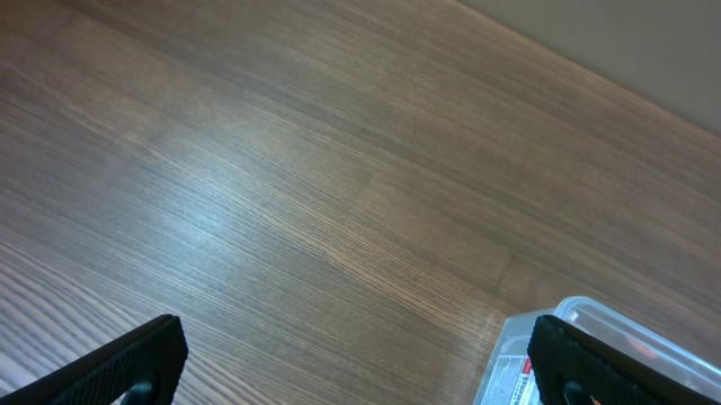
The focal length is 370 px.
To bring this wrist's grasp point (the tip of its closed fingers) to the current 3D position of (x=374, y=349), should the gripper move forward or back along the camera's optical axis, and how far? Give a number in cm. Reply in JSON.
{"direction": "forward", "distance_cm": 22.7}

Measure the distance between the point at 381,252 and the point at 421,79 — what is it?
0.696 ft

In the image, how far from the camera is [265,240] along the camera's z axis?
0.340 meters

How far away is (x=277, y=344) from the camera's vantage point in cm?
31.3

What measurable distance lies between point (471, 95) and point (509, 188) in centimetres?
12.0

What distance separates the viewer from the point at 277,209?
35.1cm

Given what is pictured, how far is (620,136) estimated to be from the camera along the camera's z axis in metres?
0.438

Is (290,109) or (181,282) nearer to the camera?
(181,282)

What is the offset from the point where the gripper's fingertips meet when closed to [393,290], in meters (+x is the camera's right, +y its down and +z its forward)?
(0.030, 0.048, 0.246)

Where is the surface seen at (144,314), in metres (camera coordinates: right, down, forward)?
(-0.184, 0.094, 0.306)

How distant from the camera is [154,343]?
0.268ft

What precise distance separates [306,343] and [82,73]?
35.3cm

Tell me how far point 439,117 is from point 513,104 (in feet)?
0.315

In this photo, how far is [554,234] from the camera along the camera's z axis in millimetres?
384

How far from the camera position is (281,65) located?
1.330 ft

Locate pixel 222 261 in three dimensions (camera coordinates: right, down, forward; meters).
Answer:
(-0.126, 0.052, 0.329)

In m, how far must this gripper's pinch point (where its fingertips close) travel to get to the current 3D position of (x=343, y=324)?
0.242

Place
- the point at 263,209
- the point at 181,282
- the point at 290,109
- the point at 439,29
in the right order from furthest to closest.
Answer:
1. the point at 439,29
2. the point at 290,109
3. the point at 263,209
4. the point at 181,282

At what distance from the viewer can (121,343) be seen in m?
0.074

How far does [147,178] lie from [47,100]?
0.131 meters

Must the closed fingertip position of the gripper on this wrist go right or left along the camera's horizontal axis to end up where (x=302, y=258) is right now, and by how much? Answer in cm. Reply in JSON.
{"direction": "left", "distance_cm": 5.5}

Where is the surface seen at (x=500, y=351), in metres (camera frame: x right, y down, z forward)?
(0.125, 0.134, 0.329)

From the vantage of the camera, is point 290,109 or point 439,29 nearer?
point 290,109

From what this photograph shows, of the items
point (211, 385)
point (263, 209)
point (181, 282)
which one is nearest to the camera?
point (211, 385)

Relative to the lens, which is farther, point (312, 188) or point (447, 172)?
point (447, 172)

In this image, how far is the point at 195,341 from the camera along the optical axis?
30.5 centimetres

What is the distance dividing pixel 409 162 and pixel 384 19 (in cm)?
19.4
